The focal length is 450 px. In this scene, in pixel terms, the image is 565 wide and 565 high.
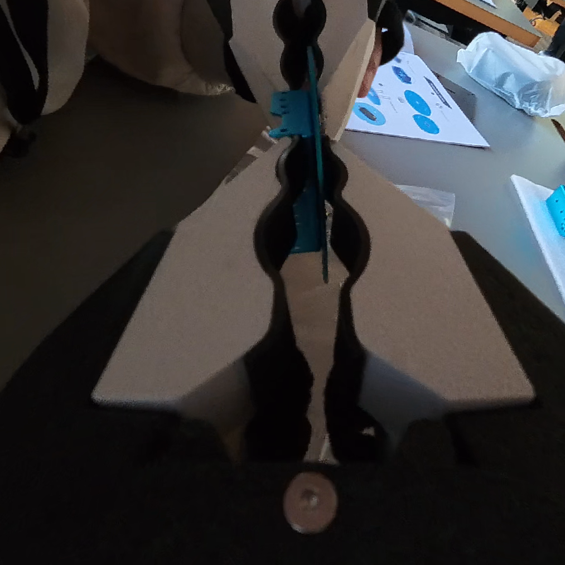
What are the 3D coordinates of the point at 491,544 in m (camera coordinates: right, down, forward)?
(0.022, 0.026, 0.051)

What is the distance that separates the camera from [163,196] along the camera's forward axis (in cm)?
29.7

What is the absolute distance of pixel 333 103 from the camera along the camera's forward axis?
0.162 meters

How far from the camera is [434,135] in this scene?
47.6cm

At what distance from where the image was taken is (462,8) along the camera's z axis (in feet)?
3.233

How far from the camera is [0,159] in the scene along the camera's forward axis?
0.271 meters

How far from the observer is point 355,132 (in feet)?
1.401

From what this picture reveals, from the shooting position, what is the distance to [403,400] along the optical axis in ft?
0.230

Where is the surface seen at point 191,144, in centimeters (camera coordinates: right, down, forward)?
(-6.8, -10.9, 33.5)

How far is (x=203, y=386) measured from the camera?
0.233 feet

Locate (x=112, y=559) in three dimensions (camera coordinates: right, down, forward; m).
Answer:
(-0.017, 0.026, 0.054)

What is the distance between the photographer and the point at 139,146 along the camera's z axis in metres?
0.315
